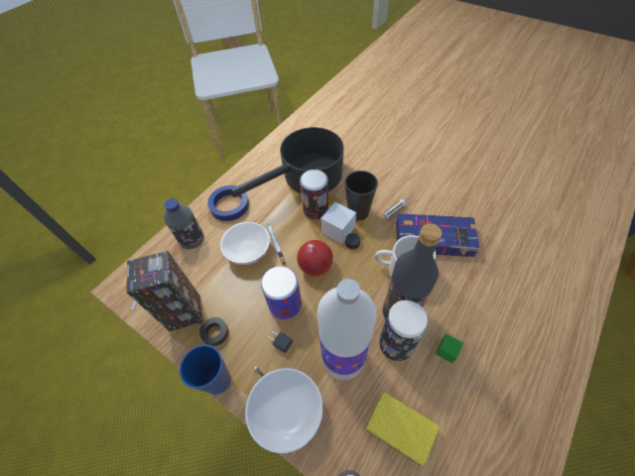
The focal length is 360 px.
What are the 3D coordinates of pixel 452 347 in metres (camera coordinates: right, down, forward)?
(0.263, 0.213, 0.691)

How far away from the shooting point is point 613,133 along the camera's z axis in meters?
1.065

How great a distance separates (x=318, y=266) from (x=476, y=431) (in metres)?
0.426

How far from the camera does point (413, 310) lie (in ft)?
2.026

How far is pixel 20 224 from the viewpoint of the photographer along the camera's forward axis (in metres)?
1.980

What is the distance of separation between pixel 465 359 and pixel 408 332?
204 mm

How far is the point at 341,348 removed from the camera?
1.758 ft

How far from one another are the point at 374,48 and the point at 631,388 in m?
1.667

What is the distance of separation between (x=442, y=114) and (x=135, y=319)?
3.451ft

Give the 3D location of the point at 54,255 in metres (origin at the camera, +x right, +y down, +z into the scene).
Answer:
(-1.371, 0.090, 1.855)

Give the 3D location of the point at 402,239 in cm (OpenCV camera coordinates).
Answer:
(18.8, 0.3, 78.8)

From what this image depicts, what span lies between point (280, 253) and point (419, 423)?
0.458 meters

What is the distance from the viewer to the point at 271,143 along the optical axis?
3.605 feet

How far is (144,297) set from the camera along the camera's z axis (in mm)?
637

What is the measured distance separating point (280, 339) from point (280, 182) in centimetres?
45.8

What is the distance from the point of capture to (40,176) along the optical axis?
2.193 meters

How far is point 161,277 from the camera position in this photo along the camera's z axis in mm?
623

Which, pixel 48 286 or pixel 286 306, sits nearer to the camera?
pixel 286 306

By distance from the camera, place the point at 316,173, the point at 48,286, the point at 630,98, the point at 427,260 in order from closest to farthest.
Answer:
the point at 427,260, the point at 316,173, the point at 630,98, the point at 48,286

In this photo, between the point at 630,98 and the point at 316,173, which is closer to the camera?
the point at 316,173

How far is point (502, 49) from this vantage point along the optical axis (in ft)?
4.427

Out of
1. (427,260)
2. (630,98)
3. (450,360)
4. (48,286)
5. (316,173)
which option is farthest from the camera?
(48,286)
